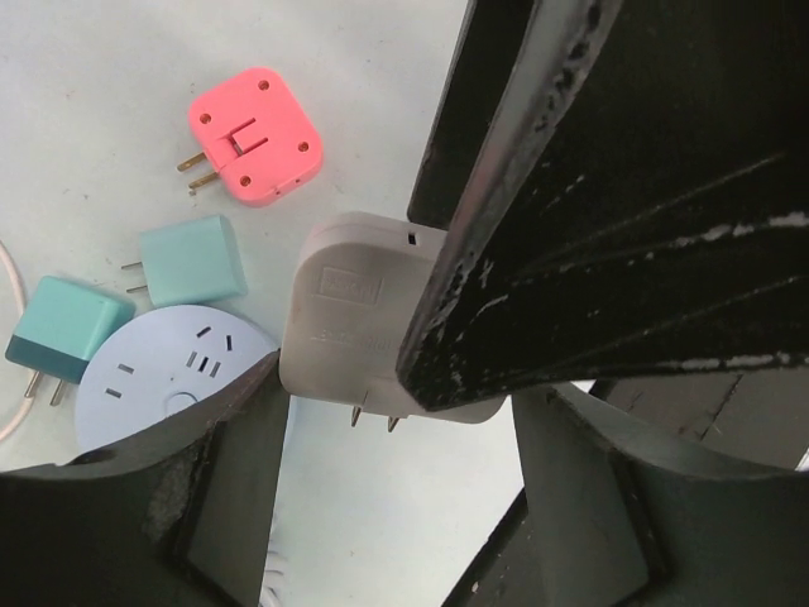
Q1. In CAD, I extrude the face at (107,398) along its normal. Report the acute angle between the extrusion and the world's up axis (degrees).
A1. about 4 deg

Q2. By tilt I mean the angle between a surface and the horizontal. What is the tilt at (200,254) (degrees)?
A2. about 1 deg

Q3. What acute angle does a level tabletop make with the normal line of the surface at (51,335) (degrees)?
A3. about 87 deg

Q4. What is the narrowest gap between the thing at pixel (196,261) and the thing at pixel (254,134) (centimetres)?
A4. about 1.3 centimeters

